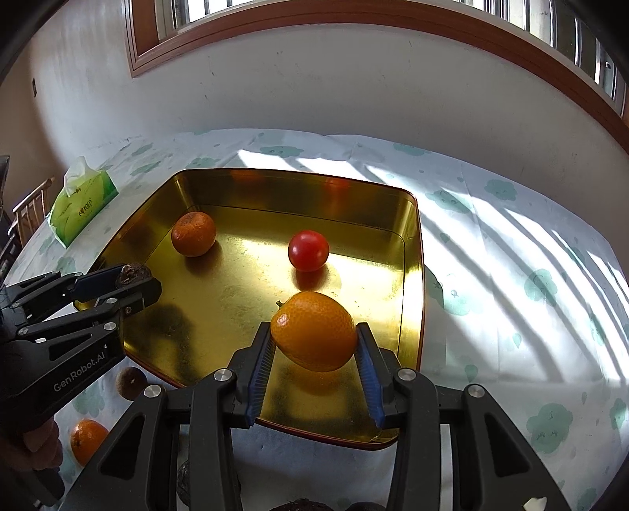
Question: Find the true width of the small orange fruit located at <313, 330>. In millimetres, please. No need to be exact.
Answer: 39

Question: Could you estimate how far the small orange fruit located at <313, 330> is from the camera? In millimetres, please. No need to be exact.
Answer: 100

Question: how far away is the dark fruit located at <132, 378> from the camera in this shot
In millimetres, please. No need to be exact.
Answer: 113

